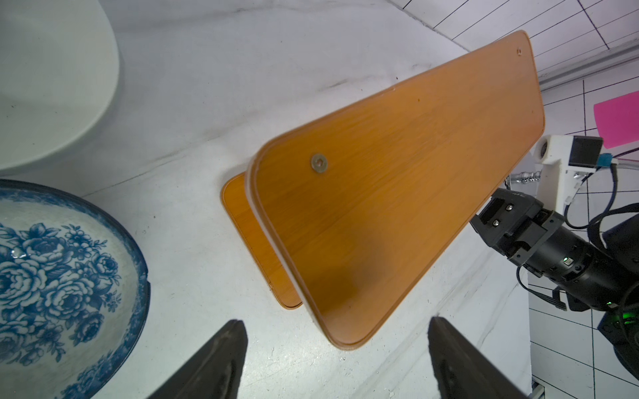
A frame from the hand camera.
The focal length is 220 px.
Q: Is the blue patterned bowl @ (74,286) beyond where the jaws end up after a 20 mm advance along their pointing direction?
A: Yes
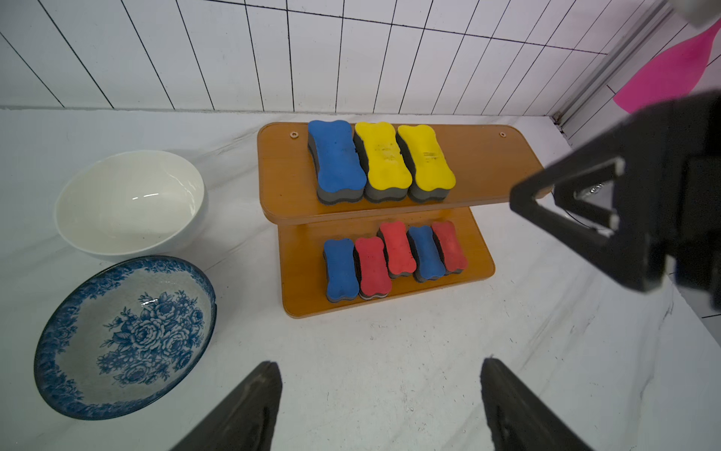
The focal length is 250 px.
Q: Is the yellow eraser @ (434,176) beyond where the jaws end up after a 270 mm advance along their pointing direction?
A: No
